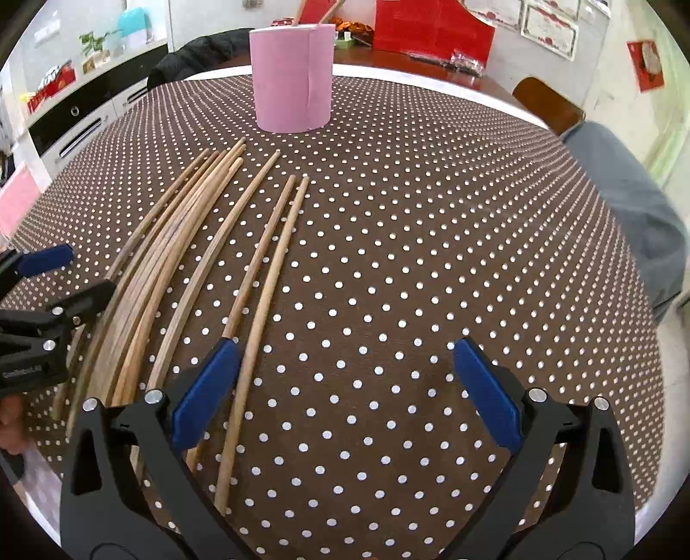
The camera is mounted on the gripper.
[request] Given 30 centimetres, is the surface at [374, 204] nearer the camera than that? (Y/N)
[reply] Y
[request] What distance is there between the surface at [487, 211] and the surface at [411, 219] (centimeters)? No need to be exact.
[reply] 7
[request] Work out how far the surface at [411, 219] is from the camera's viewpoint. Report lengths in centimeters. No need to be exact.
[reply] 17
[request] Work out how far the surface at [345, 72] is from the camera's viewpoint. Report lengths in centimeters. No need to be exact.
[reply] 39
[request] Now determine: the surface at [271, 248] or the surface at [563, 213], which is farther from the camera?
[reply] surface at [563, 213]
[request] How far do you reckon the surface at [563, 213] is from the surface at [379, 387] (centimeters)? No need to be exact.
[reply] 25
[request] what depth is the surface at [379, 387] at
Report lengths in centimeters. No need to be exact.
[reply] 11
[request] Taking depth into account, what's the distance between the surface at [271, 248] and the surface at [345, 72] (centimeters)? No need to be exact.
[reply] 42
